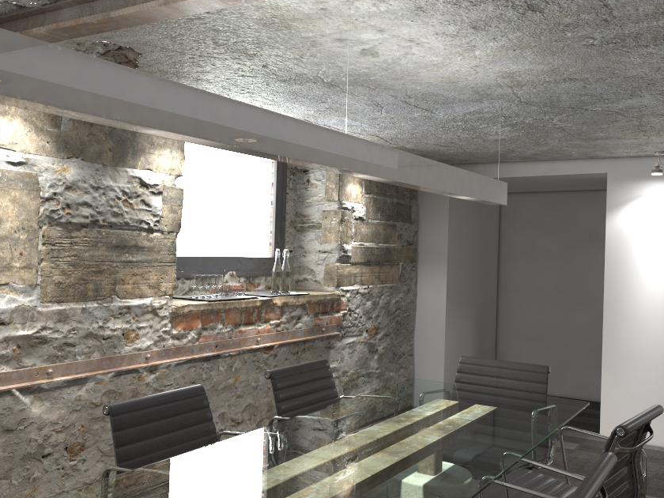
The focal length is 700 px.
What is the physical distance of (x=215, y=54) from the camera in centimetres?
280

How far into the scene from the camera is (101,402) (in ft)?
10.7

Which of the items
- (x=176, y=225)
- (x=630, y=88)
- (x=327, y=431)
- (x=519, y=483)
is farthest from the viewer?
(x=176, y=225)

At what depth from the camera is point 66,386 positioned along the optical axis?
10.2ft

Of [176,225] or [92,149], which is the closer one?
[92,149]

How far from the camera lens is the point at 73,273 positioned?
3.13m

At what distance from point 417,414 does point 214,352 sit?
1422 mm

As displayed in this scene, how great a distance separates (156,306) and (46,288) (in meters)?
0.64

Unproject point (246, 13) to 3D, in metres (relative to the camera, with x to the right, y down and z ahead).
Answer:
(-0.28, -0.77, 2.29)

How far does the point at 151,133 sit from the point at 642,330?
15.4 feet

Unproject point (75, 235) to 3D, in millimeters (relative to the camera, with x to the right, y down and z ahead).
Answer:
(-1149, -62, 3135)

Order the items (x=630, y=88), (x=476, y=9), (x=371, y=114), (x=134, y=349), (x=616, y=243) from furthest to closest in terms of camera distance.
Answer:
(x=616, y=243) → (x=371, y=114) → (x=134, y=349) → (x=630, y=88) → (x=476, y=9)

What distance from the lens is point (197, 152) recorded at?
172 inches

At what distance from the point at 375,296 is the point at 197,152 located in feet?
6.36

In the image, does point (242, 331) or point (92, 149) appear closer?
point (92, 149)

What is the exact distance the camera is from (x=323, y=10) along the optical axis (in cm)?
225

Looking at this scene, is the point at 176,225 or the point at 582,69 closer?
the point at 582,69

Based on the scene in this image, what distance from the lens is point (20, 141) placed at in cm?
290

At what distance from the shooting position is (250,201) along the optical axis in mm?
4815

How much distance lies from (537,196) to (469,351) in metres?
1.74

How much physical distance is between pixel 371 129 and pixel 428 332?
2362 millimetres

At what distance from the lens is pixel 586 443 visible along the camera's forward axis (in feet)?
17.1

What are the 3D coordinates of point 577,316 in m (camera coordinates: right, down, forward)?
(2.38, 0.66, 6.82)
